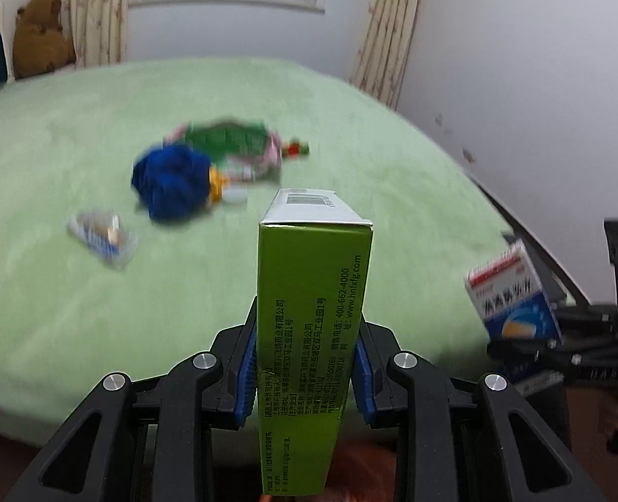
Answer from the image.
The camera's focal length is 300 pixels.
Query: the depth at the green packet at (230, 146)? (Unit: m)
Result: 0.399 metres
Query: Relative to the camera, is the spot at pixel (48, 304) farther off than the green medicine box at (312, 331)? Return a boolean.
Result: True
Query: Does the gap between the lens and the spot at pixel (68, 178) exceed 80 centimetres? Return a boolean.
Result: False
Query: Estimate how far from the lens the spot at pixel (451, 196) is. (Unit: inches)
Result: 20.1 inches
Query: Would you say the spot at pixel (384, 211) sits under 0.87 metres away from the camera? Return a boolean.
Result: True
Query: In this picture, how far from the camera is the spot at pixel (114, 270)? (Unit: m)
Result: 0.265 metres
